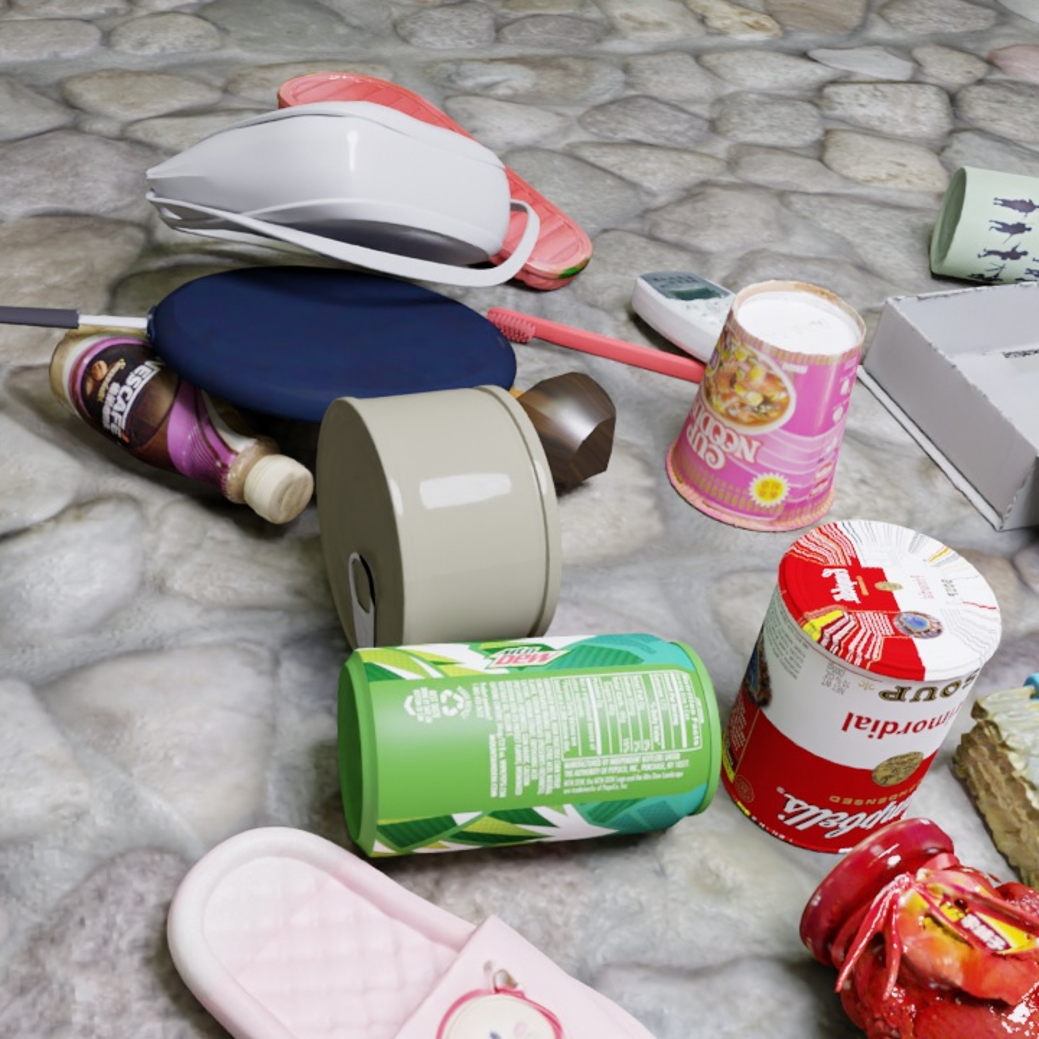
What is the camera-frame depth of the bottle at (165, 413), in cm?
70.3
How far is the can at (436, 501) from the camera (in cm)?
60.7
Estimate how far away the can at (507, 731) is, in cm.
54.4
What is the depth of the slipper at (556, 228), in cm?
92.3
